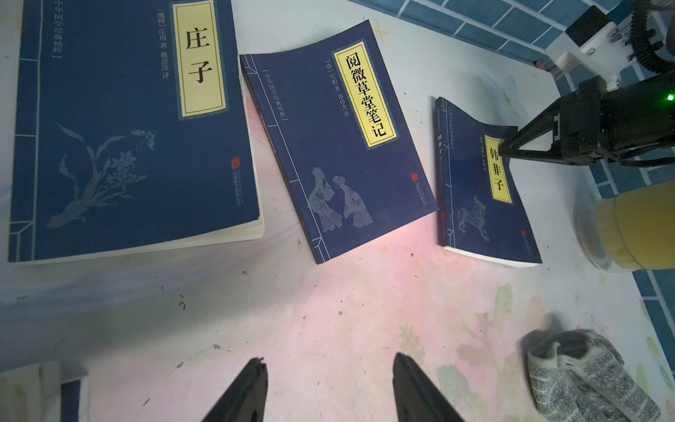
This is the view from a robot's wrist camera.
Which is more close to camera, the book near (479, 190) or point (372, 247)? point (372, 247)
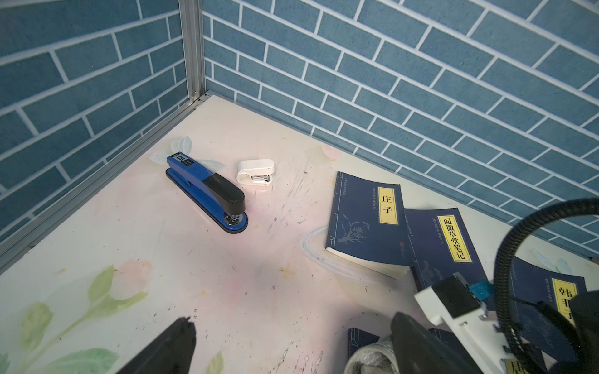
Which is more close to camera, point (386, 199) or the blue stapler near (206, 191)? the blue stapler near (206, 191)
